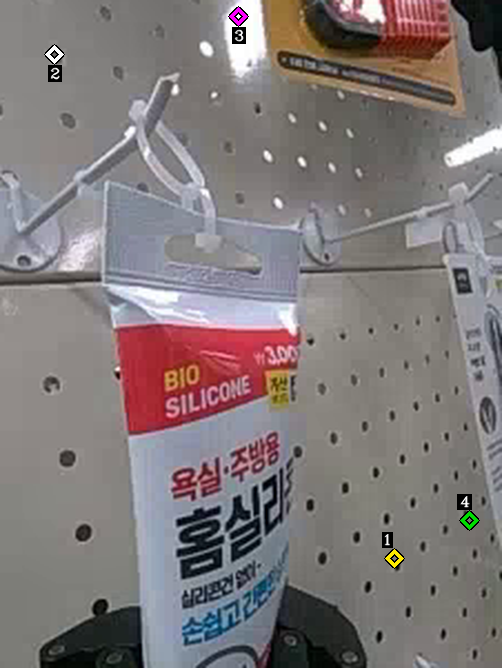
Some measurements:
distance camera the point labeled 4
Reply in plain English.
Its depth is about 0.340 m.
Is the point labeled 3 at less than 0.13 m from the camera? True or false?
False.
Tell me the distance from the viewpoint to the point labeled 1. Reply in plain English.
It's about 0.282 m away.
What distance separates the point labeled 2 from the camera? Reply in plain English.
Roughly 0.221 m.
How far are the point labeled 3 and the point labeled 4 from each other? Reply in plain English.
Estimated: 0.371 m.
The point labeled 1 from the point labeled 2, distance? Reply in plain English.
Roughly 0.318 m.
